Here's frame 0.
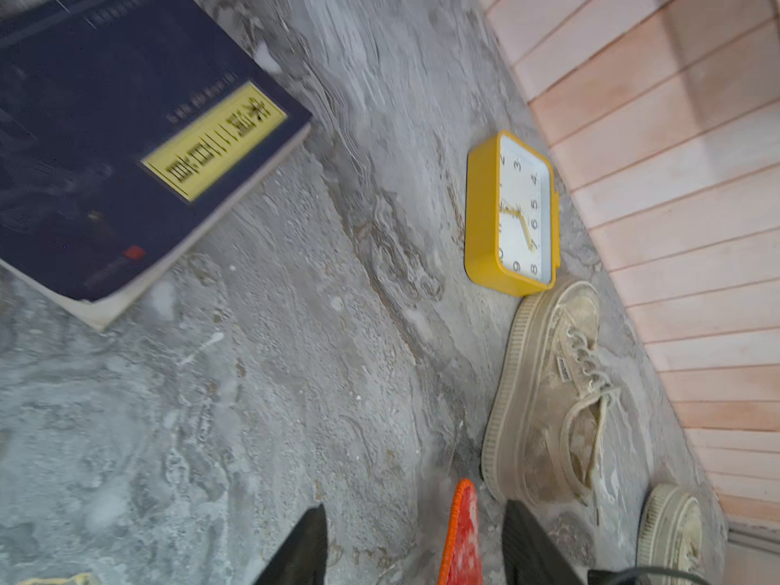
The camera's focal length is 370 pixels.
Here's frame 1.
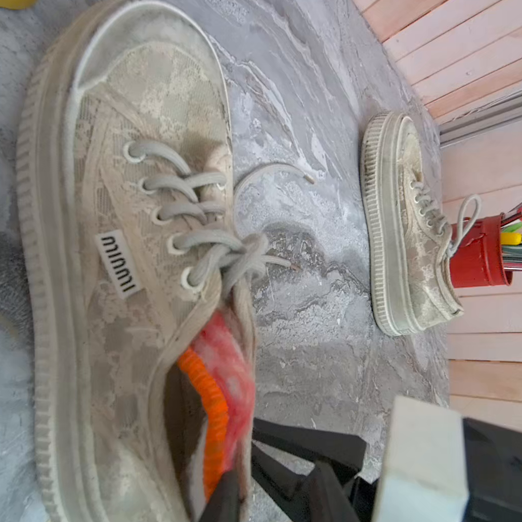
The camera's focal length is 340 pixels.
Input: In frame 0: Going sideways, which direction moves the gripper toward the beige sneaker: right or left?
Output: right
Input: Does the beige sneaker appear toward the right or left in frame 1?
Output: left
